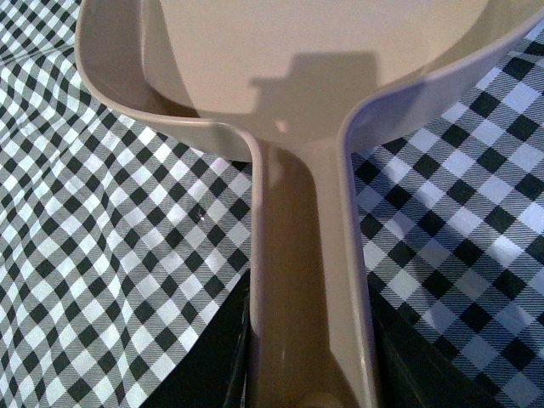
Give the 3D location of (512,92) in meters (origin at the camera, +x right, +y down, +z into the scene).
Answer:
(0.117, -0.057, 0.164)

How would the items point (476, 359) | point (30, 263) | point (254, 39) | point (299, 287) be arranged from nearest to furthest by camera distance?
1. point (299, 287)
2. point (476, 359)
3. point (254, 39)
4. point (30, 263)

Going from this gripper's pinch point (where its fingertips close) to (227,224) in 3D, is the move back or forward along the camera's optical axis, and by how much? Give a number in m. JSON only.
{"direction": "forward", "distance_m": 0.088}

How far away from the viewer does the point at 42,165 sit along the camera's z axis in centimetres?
26.1

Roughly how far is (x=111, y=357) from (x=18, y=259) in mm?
111

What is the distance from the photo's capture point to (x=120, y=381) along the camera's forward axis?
192mm

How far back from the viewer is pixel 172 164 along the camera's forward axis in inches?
8.42

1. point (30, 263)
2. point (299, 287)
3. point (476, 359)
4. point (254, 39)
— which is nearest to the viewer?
point (299, 287)

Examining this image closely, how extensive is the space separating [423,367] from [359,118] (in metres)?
0.06

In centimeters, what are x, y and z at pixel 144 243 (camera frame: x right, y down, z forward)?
(-7.7, 2.1, 20.7)

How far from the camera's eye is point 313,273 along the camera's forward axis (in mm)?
95

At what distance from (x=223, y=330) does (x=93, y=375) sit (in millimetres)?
172

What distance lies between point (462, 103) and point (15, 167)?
0.32m

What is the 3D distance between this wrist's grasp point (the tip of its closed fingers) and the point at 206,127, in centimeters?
5.4

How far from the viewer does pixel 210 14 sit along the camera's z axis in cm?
20.0

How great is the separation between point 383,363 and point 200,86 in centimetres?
16.6

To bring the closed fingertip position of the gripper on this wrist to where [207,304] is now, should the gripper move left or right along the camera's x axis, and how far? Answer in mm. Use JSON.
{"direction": "left", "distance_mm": 43}

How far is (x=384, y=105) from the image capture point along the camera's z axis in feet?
0.31

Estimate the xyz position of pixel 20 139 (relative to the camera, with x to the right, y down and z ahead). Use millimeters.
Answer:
(-207, -57, 277)

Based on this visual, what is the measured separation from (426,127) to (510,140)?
3.8 centimetres

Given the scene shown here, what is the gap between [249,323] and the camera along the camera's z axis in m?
0.08

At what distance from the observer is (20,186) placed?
263 mm

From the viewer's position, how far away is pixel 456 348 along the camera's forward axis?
0.481ft

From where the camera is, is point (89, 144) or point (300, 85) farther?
point (89, 144)

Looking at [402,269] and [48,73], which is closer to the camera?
[402,269]

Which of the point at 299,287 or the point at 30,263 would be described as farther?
the point at 30,263

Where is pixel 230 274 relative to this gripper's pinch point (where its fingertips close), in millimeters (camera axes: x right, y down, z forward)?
(-31, 14, 81)
